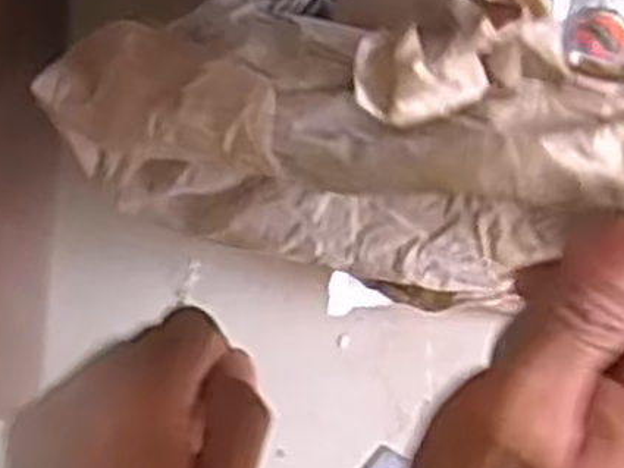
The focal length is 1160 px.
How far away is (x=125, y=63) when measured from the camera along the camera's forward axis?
0.45m

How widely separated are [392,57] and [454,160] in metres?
0.04

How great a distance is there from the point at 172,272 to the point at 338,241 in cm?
21.0

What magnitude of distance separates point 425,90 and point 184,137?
0.10 meters

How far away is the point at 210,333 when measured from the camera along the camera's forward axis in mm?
459

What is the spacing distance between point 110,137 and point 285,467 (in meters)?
0.27

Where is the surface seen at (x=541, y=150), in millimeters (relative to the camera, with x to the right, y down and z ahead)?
(70, -26, 362)

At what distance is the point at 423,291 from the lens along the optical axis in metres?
0.50

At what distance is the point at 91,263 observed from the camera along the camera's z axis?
2.188ft

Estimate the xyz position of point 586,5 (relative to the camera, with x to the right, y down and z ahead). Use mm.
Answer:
(100, -84, 427)

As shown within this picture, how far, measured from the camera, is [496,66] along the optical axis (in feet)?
1.25

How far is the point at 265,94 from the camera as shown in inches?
15.86

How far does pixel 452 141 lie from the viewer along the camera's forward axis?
36.9 centimetres

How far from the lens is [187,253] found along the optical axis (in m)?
0.68

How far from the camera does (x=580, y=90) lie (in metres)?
0.37

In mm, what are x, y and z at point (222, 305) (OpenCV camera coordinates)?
(-53, 42, 674)
